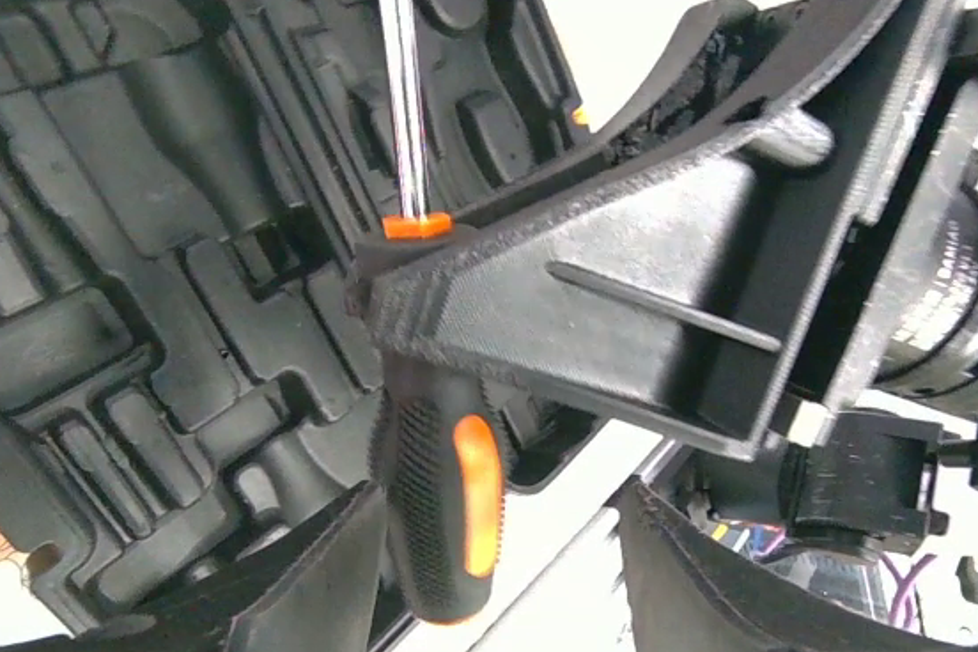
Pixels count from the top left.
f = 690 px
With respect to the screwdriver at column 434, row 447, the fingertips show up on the right side of the frame.
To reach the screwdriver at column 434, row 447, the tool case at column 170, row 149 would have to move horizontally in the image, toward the right.
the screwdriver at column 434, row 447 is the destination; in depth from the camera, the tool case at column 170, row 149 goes closer
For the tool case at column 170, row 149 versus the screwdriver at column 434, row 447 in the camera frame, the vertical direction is up.
